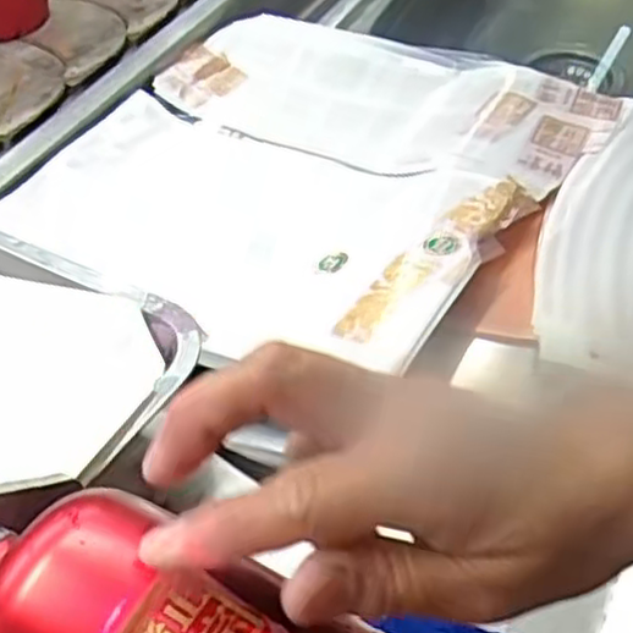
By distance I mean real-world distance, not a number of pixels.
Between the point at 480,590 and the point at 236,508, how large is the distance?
6.8 cm

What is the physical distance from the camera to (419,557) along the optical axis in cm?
22.9

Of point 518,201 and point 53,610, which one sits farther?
point 518,201

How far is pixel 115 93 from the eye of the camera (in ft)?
2.120

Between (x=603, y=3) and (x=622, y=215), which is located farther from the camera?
(x=603, y=3)

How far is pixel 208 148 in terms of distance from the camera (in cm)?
64.5

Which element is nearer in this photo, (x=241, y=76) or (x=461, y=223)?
(x=461, y=223)

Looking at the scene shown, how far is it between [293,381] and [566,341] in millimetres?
258

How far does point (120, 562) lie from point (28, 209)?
1.325ft

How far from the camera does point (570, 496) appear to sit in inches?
9.21

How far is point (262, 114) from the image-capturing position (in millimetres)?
653

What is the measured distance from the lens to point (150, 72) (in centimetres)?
67.4

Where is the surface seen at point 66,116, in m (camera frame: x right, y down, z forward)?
(-0.178, -0.142, 0.625)

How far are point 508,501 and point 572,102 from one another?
0.447 metres

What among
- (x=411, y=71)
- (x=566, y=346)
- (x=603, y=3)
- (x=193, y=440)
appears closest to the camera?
(x=193, y=440)

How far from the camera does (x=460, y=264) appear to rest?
48.4 cm

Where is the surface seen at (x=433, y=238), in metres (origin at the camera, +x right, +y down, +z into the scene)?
(0.067, -0.044, 0.501)

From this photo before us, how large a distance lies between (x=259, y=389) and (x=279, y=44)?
0.530 m

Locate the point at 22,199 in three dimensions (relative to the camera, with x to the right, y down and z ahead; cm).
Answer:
(-20.5, -8.1, 61.0)

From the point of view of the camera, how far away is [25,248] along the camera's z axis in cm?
48.2

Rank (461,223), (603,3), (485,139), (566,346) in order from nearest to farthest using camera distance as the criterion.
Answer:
(566,346) < (461,223) < (485,139) < (603,3)

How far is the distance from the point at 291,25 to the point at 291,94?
8.1 cm

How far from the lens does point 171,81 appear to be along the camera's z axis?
0.675m
